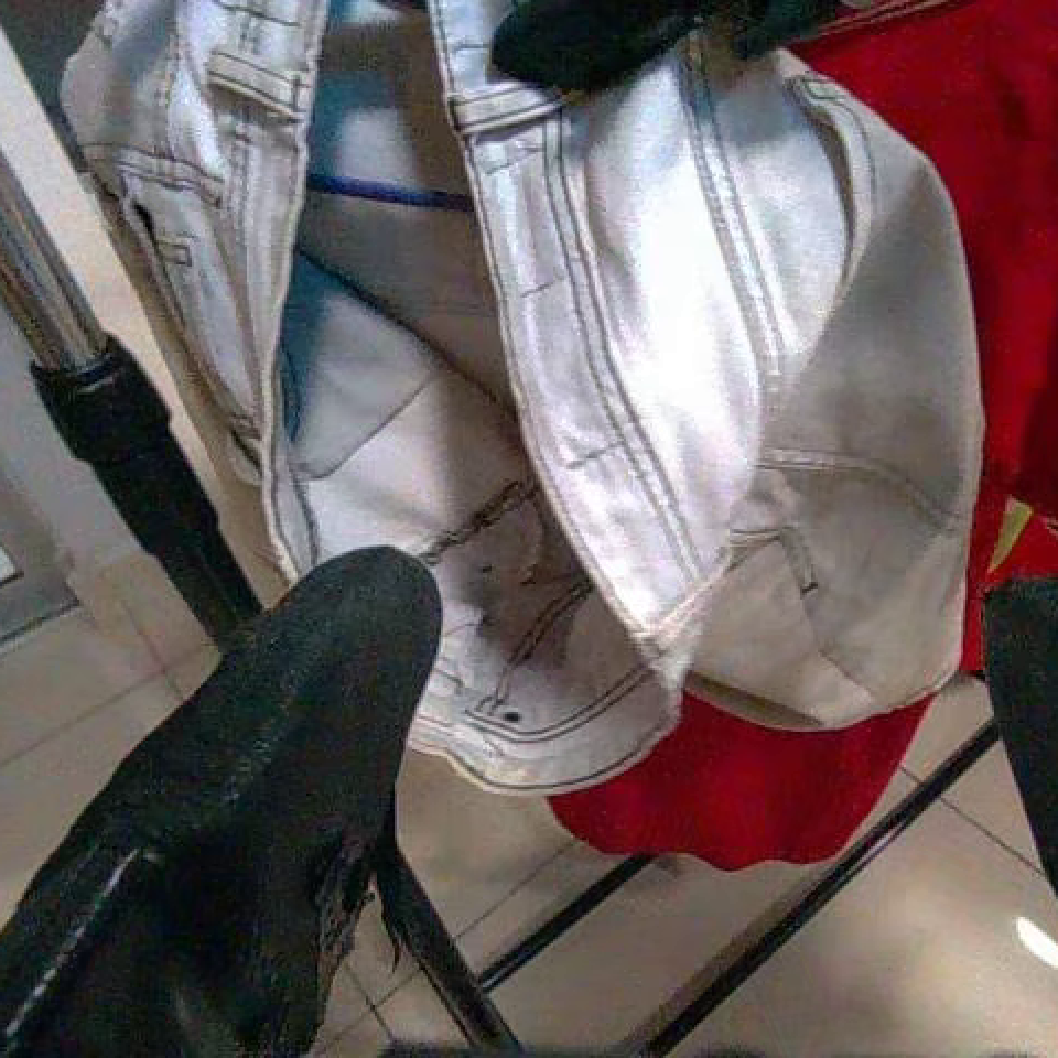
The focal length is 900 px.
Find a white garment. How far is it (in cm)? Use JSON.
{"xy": [719, 380], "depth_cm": 24.8}
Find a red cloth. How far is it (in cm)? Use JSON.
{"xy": [1052, 115], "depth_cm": 32.2}
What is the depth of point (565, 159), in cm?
23.7
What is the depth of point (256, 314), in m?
0.265
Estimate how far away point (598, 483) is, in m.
0.241
